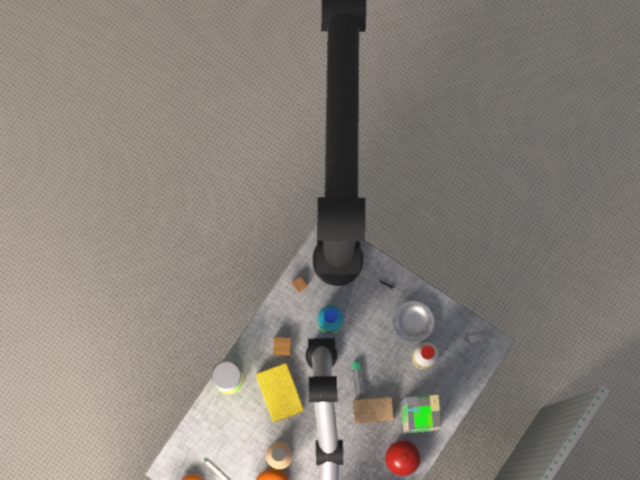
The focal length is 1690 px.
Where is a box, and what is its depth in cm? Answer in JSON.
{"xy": [373, 410], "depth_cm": 373.0}
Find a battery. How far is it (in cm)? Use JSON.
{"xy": [358, 378], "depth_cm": 375.6}
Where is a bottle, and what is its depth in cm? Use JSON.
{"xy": [425, 355], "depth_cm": 363.9}
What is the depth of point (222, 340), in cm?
470.3
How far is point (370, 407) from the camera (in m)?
3.731
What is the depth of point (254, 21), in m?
4.838
